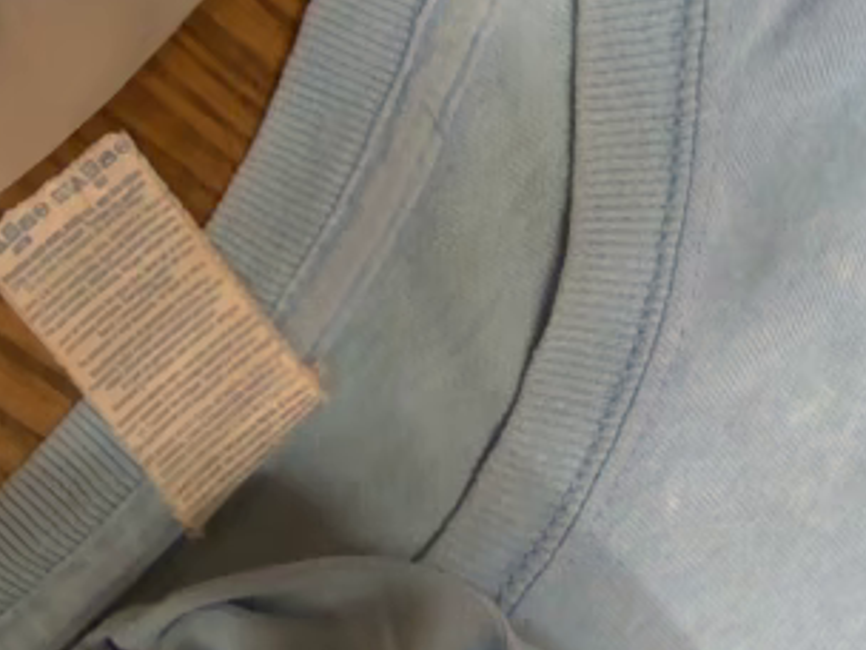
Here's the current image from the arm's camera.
The tan neck label at (103, 263) is roughly 3 centimetres across.
The length of the tan neck label at (103, 263) is about 5 centimetres.
